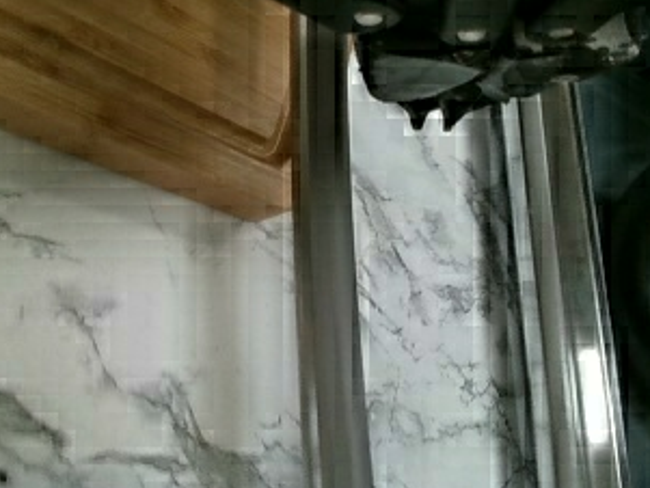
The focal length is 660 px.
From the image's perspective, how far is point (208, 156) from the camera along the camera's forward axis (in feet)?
0.698

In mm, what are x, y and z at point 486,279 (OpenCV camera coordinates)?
(82, 18, 341)

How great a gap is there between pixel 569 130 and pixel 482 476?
0.170 metres

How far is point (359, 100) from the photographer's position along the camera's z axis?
303mm

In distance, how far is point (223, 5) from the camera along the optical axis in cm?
22.7

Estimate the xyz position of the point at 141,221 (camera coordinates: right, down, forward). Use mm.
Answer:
(-59, -7, 215)

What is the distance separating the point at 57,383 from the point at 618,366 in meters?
0.264

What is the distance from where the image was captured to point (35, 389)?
18.5 centimetres

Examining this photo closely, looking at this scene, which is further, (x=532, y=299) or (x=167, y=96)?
(x=532, y=299)

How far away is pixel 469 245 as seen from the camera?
337 mm

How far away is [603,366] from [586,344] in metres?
0.012

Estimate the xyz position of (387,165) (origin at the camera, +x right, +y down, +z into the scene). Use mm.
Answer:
(29, -36, 307)

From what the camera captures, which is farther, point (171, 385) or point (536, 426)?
point (536, 426)

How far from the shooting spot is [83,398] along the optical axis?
0.194 metres

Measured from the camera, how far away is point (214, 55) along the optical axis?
221 mm

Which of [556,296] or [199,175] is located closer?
[199,175]

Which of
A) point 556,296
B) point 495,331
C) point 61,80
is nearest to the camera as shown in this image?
point 61,80

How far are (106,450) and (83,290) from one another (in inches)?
1.86

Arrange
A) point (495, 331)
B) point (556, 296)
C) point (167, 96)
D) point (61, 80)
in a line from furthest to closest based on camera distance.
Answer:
point (495, 331), point (556, 296), point (167, 96), point (61, 80)

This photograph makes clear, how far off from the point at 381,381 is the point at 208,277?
0.091 metres

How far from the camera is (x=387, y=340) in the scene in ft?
0.933

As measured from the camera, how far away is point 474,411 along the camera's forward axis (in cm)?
31.4

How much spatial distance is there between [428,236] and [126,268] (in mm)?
155
